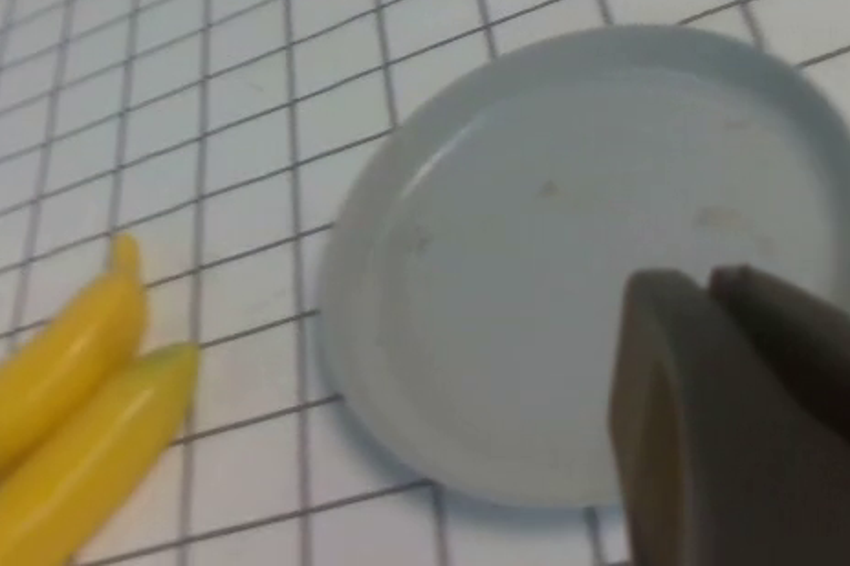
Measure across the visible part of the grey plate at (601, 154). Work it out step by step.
Physical size ≈ 19.9 cm
Edge pixels: (367, 428), (797, 75)
Apparent size = √((797 - 367)² + (428 - 75)²) = 556 px
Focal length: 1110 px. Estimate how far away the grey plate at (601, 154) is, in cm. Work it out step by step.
Depth = focal length · physical size / apparent size = 1110 · 19.9 / 556 = 39.7 cm
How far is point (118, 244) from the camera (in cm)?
55.2
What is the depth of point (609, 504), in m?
0.343
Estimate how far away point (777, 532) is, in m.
0.069
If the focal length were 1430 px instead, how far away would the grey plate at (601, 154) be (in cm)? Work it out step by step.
Depth = focal length · physical size / apparent size = 1430 · 19.9 / 556 = 51.2 cm
